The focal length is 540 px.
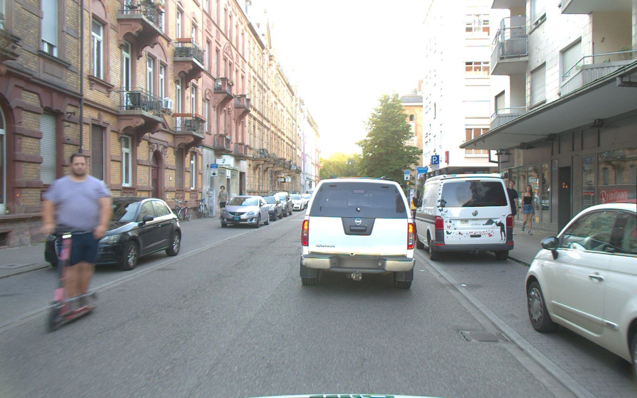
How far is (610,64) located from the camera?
42.6 ft

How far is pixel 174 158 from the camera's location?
27.4 metres

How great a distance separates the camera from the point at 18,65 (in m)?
14.5

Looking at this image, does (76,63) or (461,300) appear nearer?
(461,300)

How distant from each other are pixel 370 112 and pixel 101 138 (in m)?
46.8

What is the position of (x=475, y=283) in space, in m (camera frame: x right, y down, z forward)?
(2.71, 1.50, 9.58)

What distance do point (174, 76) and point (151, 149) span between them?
4.92m

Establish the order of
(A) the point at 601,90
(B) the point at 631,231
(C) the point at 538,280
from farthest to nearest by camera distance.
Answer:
(A) the point at 601,90, (C) the point at 538,280, (B) the point at 631,231

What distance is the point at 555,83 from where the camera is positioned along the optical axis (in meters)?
18.0

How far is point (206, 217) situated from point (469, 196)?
2211 centimetres

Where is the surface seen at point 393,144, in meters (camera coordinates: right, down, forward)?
(7.94, -5.59, 60.59)

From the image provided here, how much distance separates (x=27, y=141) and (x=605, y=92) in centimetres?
1503

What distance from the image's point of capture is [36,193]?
51.1 ft

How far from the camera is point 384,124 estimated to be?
199 feet

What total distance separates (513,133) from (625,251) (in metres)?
16.2

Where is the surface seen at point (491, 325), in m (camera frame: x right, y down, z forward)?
(2.07, 1.52, 6.61)

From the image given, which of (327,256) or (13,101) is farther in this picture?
(13,101)

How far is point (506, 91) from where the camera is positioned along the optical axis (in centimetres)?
2338

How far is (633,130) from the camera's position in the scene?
1391 centimetres

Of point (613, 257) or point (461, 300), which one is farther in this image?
point (461, 300)

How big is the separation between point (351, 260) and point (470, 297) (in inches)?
81.1

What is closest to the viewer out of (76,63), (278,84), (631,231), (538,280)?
(631,231)

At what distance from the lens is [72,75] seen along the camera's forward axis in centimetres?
1754
